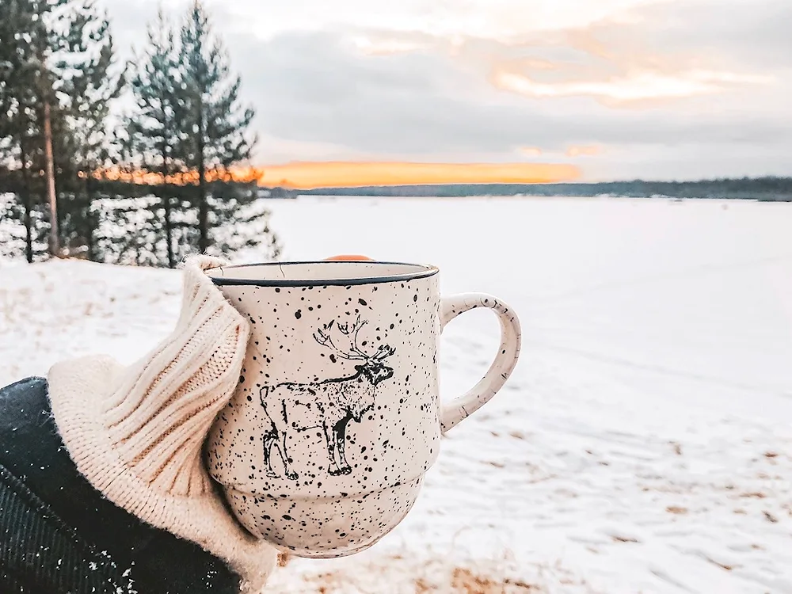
Input: Is the mug handle more remote from the camera than the mug rim seen at (326, 280)?
Output: Yes.
Input: Can you measure the ceramic mug seen at (340, 398) to pixel (241, 448)?
Output: 1.7 in.
Input: Depth reading at the ceramic mug seen at (340, 398)?
Output: 12.0 in.
Input: What depth would a depth sensor at the camera report for pixel (121, 437)?
Output: 12.1 in.
Input: need distance the mug handle seen at (496, 367) to the mug rim seen at (326, 280)
Output: 4.3 in.
Input: Estimate the camera's range to pixel (336, 459).
Output: 12.0 in.
